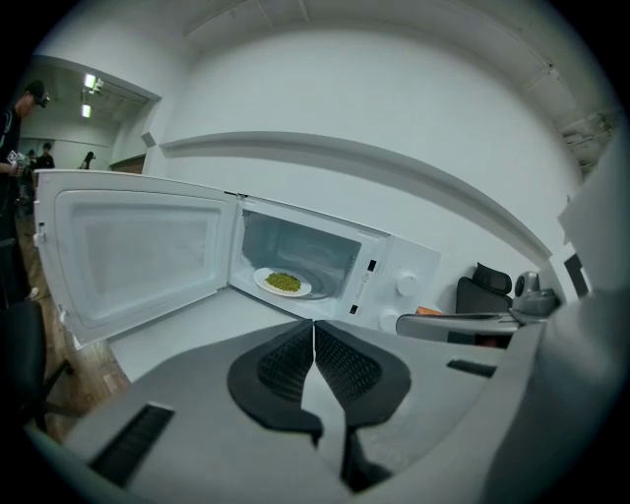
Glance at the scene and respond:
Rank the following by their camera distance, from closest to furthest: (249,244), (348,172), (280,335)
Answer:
1. (280,335)
2. (249,244)
3. (348,172)

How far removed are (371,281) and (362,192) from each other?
0.785 meters

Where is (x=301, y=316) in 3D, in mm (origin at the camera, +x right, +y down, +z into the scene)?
(-30, 156, 333)

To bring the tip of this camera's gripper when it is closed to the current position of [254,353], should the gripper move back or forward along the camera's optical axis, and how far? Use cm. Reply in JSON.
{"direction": "back", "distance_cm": 4.8}

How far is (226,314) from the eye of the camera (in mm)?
285

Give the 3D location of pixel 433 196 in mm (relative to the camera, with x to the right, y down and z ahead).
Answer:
(786, -359, 796)

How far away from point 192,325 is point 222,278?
0.456 ft

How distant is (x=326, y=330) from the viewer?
9.3cm

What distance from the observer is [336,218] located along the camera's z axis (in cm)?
27.7

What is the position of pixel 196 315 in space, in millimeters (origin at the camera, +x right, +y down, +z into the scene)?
(-245, 135, 247)

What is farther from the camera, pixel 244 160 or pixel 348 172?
pixel 244 160

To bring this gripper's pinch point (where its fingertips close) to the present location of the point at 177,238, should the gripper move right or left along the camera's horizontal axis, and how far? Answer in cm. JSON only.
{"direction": "left", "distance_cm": 25.3}

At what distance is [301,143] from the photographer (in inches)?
35.57

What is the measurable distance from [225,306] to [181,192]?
0.846 feet

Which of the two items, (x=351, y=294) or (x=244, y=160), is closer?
(x=351, y=294)

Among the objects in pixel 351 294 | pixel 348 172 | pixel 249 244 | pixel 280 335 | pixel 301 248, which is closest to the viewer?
pixel 280 335

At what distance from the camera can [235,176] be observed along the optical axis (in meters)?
1.077

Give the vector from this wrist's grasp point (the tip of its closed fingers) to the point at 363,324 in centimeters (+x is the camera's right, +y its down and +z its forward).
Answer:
(8.8, 9.1, 15.5)

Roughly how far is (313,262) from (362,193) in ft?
1.998

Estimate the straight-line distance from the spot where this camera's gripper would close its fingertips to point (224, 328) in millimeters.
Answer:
253

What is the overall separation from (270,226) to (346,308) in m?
0.384

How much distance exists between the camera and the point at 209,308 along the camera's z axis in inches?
11.01

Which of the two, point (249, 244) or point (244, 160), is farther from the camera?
point (244, 160)

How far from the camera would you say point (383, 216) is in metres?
0.894

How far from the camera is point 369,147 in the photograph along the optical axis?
0.732 metres

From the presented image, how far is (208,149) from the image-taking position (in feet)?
3.629

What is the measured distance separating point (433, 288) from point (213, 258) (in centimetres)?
125.9
